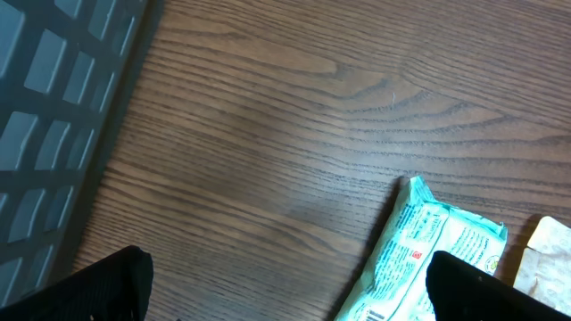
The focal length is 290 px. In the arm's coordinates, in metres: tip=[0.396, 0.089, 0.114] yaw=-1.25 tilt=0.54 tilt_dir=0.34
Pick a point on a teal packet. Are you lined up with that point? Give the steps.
Teal packet: pixel (429, 226)
Spot straight below the gripper: (287, 220)
Error right in the picture: about 0.091 m
Error up in the picture: about 0.000 m
Picture right, in the arm's axes = (cos(yaw), sin(yaw)) = (cos(-1.25), sin(-1.25)) = (0.315, -0.949)
Picture up, in the arm's axes = (-sin(yaw), cos(yaw)) = (0.949, 0.315)
Move = error right * picture right + error up * picture up = 0.091 * (0.315, -0.949) + 0.000 * (0.949, 0.315) = (0.029, -0.086) m
Goal = tip + move = (0.396, 0.089) + (0.029, -0.086) = (0.425, 0.003) m
Distance to move = sqrt(0.029^2 + (-0.086)^2) = 0.091 m
Lined up (within 0.02 m)? 0.091 >= 0.02, so no
